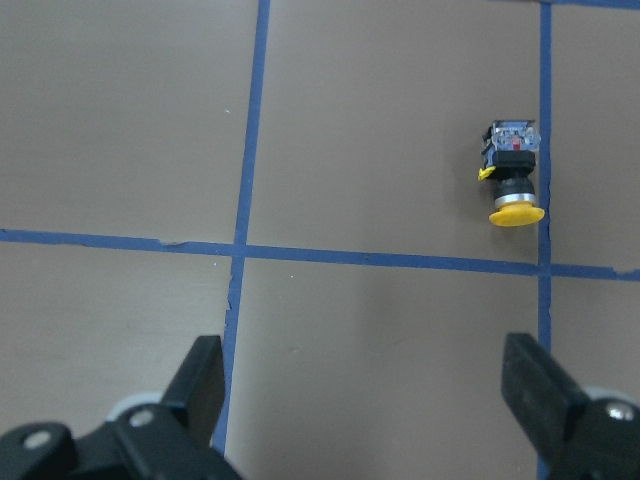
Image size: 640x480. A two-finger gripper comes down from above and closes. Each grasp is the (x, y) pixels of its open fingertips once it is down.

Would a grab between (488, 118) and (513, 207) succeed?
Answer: No

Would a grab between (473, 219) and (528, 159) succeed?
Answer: No

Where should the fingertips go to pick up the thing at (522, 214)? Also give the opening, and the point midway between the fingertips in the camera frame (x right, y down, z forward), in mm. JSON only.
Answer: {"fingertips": [[463, 176], [538, 178]], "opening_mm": 59, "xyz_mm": [136, -48, 368]}

